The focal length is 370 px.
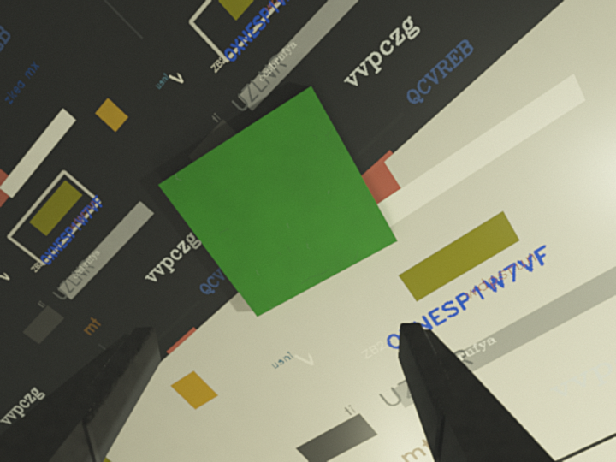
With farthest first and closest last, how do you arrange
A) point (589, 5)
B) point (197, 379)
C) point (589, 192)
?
point (197, 379)
point (589, 192)
point (589, 5)

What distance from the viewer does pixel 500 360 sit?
25.7cm

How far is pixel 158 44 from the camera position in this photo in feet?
0.627

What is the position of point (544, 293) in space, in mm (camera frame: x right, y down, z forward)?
(152, 40, 240)

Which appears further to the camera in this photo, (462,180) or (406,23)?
(462,180)

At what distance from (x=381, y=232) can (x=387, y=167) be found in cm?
3.8

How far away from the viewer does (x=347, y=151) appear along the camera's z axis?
0.202 metres

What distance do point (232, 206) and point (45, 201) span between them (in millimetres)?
110

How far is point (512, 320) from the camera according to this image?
24.6 centimetres

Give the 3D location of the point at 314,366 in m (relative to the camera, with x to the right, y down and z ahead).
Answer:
(0.004, 0.094, 0.258)

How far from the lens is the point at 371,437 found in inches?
10.98

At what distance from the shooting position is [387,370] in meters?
0.259

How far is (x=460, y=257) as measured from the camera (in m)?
0.231

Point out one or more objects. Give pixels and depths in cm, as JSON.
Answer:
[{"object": "tile", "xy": [281, 204], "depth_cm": 21.2}]

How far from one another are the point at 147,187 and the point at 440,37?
0.178 meters

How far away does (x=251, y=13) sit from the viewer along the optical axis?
0.187 metres

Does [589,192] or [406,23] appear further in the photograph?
[589,192]

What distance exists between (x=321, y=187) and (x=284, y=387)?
14.7cm
